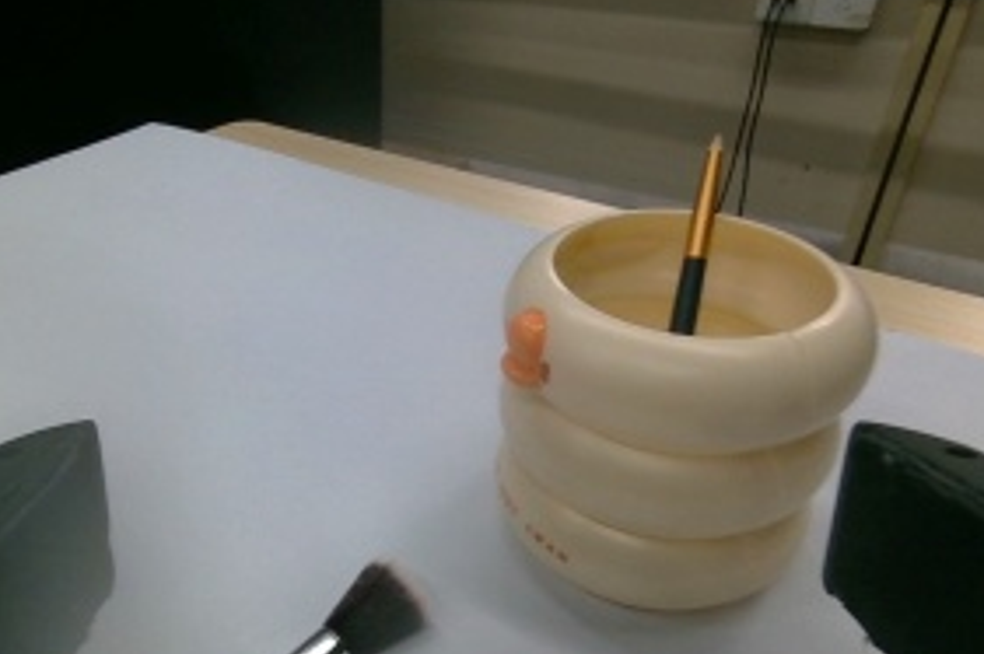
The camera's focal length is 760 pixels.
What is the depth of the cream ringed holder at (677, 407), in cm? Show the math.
True span ≈ 9.1 cm
Opposite edges: (503, 400), (839, 419)
Span in the image = √((839 - 503)² + (419 - 400)²) = 337 px
Distance = focal length · true span / span in the image = 760 · 9.1 / 337 = 20.5 cm
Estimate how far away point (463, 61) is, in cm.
164.6
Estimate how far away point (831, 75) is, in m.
1.253
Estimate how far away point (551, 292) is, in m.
0.210
